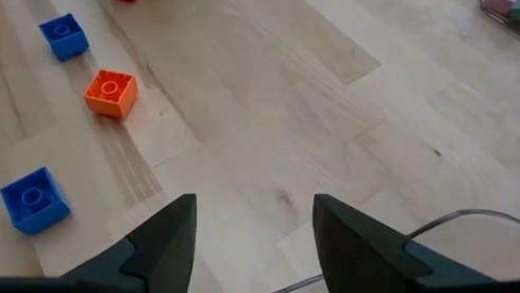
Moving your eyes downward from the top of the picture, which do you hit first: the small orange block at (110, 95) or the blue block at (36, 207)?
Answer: The small orange block
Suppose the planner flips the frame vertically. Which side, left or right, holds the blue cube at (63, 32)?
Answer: Left
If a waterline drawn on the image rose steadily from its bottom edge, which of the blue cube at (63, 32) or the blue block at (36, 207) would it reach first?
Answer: The blue block
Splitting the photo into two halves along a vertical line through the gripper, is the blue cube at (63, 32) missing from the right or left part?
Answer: Right
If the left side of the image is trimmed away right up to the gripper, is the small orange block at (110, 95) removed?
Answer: Yes
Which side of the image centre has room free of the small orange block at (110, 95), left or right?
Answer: Right
